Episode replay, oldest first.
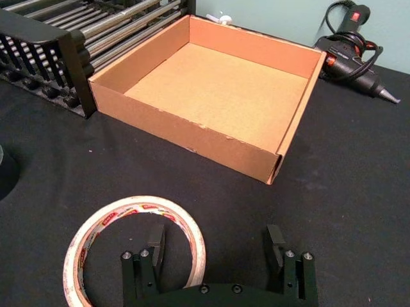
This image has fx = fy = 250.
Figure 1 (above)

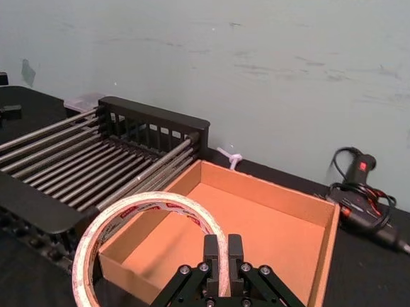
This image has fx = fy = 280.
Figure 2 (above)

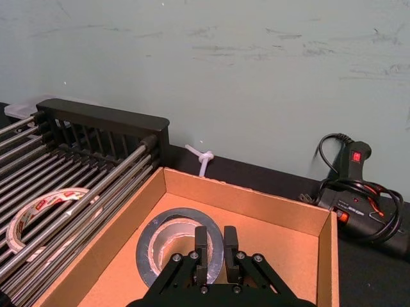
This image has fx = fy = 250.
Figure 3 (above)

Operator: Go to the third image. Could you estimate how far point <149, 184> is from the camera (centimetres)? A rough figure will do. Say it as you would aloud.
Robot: twenty-eight centimetres
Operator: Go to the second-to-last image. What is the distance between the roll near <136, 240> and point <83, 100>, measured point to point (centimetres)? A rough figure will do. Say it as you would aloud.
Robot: thirty-eight centimetres
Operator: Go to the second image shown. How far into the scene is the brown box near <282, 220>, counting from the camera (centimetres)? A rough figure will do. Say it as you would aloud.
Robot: thirty-six centimetres
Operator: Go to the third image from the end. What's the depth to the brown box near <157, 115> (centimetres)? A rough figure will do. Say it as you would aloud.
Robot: twenty-three centimetres
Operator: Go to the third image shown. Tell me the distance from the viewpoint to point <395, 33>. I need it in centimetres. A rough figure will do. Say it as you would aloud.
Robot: twenty-four centimetres
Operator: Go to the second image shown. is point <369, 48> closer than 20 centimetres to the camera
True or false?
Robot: false
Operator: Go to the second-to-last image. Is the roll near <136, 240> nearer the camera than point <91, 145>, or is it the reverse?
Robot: the roll near <136, 240>
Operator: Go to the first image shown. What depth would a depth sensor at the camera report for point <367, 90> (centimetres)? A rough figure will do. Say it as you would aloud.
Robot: thirty-one centimetres
